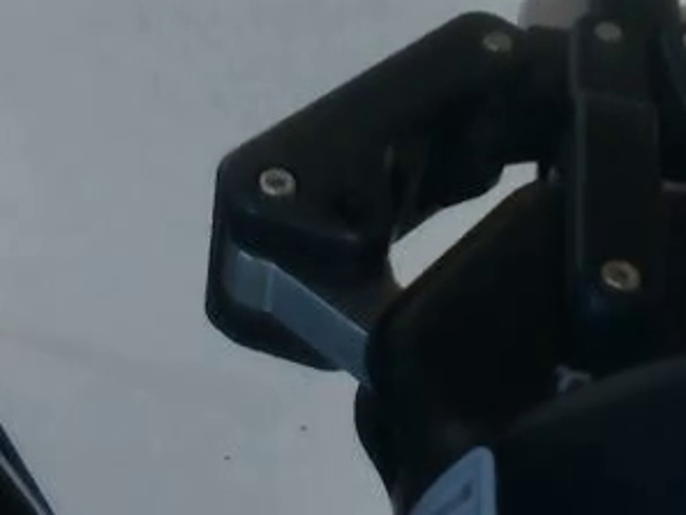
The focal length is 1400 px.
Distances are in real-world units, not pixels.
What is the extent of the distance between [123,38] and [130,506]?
358 mm

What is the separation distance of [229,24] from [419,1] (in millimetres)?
78

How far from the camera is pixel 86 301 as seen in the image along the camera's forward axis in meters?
0.702

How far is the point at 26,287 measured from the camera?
0.701 metres

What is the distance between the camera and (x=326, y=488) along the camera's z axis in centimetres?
79.3

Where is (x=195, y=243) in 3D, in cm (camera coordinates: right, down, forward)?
(-6.8, -0.7, 65.8)

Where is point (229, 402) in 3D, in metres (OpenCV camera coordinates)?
(-0.059, 0.076, 0.749)

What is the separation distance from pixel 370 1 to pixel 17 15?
0.475ft

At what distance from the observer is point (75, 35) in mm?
574

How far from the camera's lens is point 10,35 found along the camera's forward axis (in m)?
0.579

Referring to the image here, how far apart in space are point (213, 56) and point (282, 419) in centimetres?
24.7

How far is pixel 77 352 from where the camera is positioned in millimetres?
736

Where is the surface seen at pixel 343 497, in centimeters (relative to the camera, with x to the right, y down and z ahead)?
(0.0, 13.4, 79.8)

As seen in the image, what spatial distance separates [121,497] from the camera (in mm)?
835

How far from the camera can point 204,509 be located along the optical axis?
0.830m

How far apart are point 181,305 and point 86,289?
46mm

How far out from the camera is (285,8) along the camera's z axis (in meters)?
0.547
